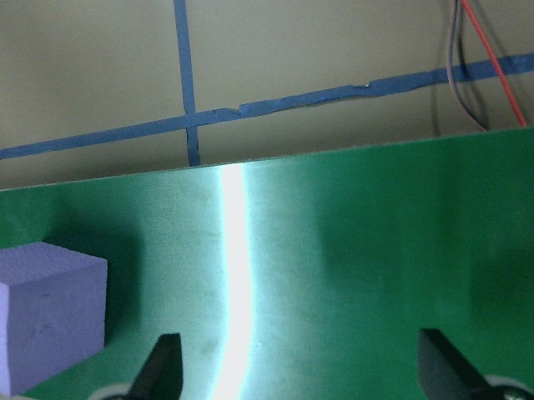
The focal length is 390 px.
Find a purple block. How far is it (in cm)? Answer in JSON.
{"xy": [52, 285], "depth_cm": 20.5}
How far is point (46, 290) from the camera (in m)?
0.202
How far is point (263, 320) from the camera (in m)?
0.199
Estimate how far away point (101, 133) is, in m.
0.323
